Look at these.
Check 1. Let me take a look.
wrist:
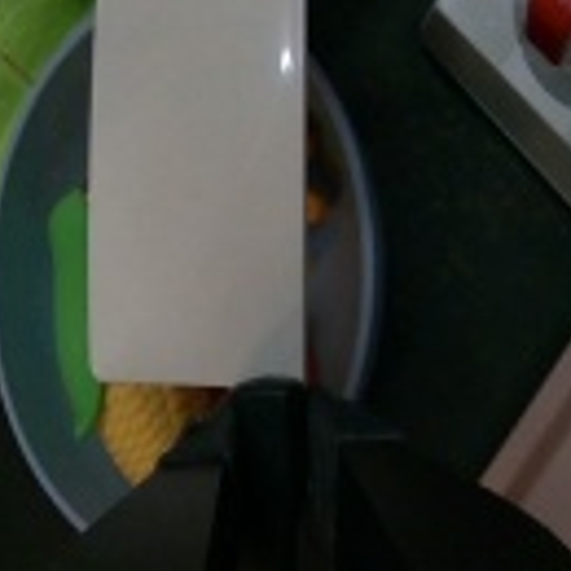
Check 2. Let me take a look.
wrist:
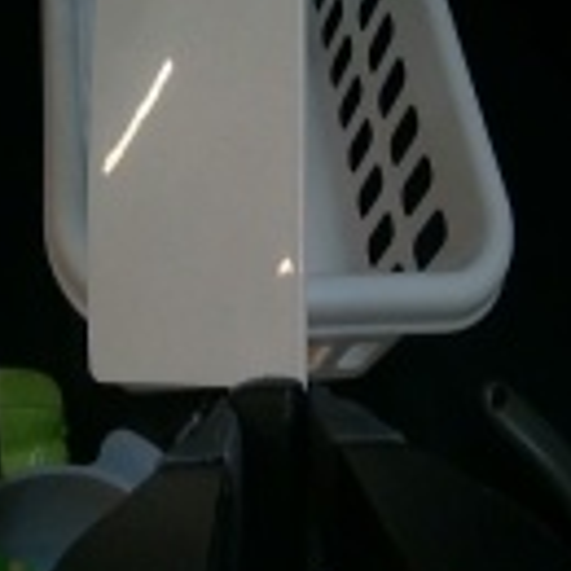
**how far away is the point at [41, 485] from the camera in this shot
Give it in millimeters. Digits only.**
286

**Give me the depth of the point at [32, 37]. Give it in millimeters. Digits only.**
446

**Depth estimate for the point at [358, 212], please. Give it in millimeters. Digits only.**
432

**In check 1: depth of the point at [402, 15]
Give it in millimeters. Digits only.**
232

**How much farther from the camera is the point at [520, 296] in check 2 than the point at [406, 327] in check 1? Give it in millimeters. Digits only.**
244

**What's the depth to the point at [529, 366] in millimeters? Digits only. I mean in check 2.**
447

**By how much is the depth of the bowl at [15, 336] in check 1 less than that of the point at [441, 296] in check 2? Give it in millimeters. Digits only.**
87

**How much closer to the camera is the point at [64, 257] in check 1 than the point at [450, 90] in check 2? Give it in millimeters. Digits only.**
131

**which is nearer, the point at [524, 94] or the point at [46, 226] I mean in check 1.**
point at [524, 94]

